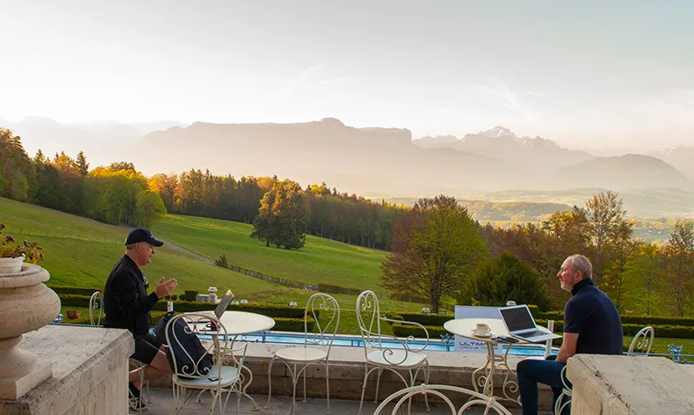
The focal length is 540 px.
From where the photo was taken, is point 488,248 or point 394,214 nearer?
point 488,248

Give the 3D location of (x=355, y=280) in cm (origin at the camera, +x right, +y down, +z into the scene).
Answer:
(81, 712, 5271)

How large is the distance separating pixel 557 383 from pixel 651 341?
89 cm

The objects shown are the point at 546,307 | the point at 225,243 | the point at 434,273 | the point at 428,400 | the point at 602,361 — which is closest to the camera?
the point at 602,361

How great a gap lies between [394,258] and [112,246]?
1898cm

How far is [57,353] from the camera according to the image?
2992mm

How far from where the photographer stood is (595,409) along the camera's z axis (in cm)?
264

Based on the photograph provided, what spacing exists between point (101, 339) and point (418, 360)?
286 centimetres

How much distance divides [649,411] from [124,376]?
289 cm

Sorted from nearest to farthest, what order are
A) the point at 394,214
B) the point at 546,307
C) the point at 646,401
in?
the point at 646,401
the point at 546,307
the point at 394,214

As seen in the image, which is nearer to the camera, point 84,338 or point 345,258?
point 84,338

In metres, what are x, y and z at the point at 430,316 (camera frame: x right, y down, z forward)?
(2.85, 3.72, 18.46)

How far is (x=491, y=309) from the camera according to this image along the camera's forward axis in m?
7.00

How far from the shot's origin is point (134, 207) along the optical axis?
146 feet

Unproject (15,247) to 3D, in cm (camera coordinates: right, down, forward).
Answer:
(-157, 19, 258)

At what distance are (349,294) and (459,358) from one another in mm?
42304

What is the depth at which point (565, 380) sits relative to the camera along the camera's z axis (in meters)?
4.45

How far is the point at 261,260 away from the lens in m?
53.2

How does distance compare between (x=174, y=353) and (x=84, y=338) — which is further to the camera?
(x=174, y=353)

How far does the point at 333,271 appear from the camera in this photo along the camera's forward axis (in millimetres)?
54246

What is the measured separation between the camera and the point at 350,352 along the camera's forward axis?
19.1 feet

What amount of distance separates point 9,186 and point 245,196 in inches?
1196

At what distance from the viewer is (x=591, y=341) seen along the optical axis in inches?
168
